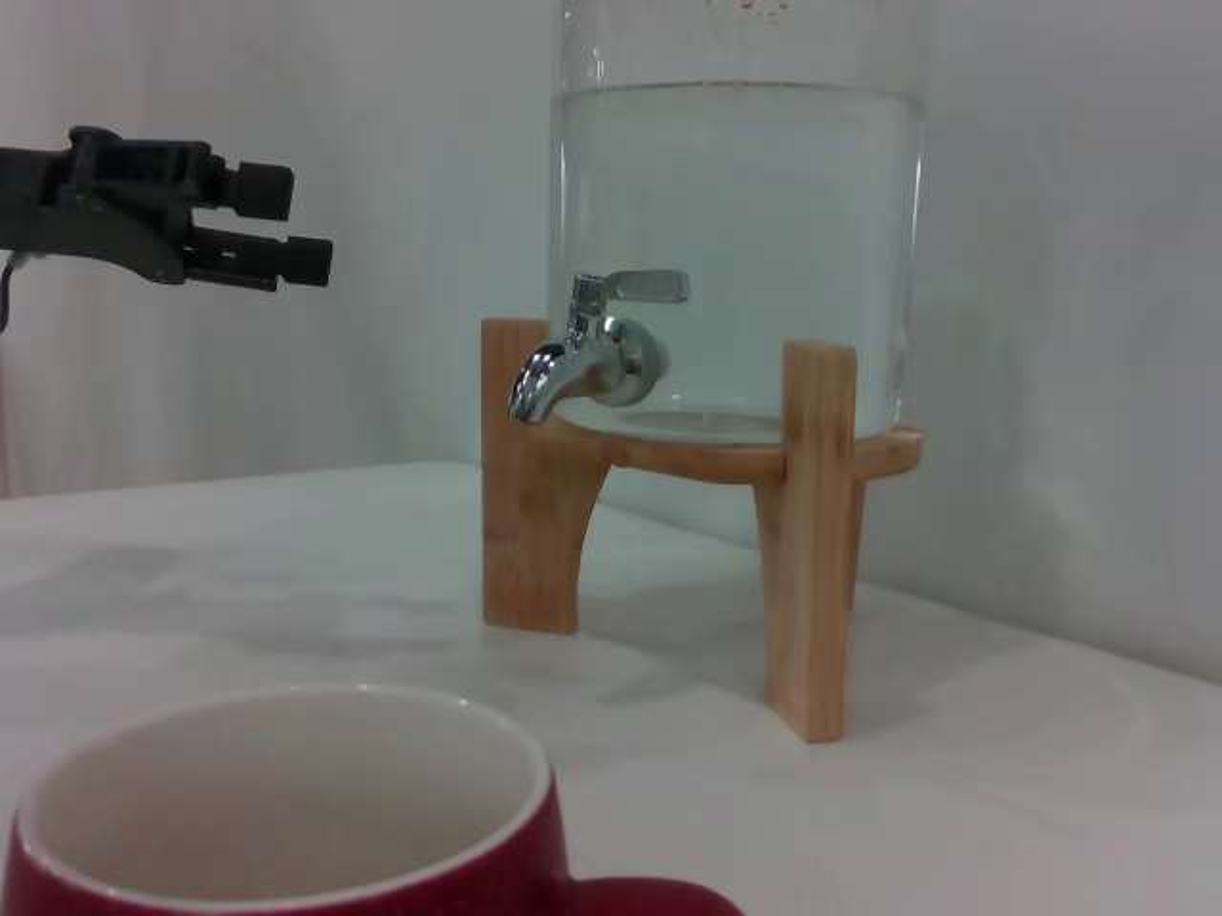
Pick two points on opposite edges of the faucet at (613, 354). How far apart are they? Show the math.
Real size ≈ 4.0 cm
Opposite edges: (567, 326), (657, 380)
Size in the image = √((657 − 567)² + (380 − 326)²) = 105 px
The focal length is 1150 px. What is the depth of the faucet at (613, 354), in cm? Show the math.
Depth = focal length × real size ÷ size in the image = 1150 × 4.0 ÷ 105 = 43.8 cm
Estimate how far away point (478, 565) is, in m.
0.647
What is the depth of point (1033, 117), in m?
0.546
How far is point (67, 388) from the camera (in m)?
1.379
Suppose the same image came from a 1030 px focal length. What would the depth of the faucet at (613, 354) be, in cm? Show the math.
Depth = focal length × real size ÷ size in the image = 1030 × 4.0 ÷ 105 = 39.2 cm
